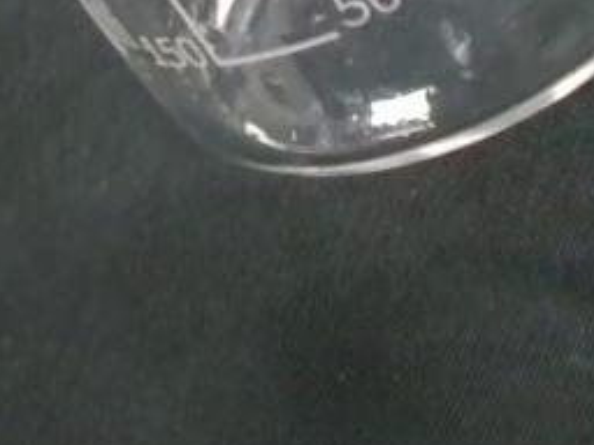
Is pixel (483, 272) more in the foreground than pixel (75, 15)? (Y/N) Answer: Y
Tell me the distance from the viewpoint to pixel (42, 422). In millimetres, please. Number only. Answer: 176
Tell me the distance from the viewpoint to pixel (5, 82). In millimetres, please. Number only. Answer: 218
For this image, is the camera closer to pixel (502, 360) or not, when compared with pixel (33, 216)? (Y/N) Answer: Y
